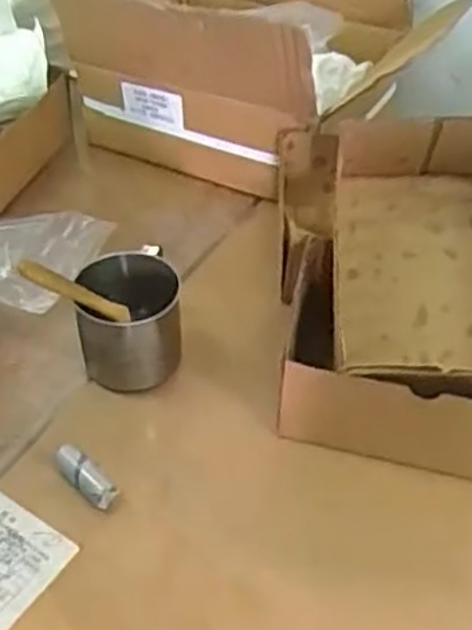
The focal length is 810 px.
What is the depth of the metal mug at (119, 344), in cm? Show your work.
Endpoints: (126, 251), (126, 393)
Real size ≈ 12.3 cm
Size in pixels = 393 − 251 = 142 px
Distance from the camera = focal length × real size / size in pixels = 810 × 12.3 / 142 = 70.2 cm
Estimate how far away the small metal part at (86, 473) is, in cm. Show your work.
Endpoints: (57, 449), (113, 502)
Real size ≈ 5.9 cm
Size in pixels = √((113 − 57)² + (502 − 449)²) = 77 px
Distance from the camera = focal length × real size / size in pixels = 810 × 5.9 / 77 = 62.1 cm
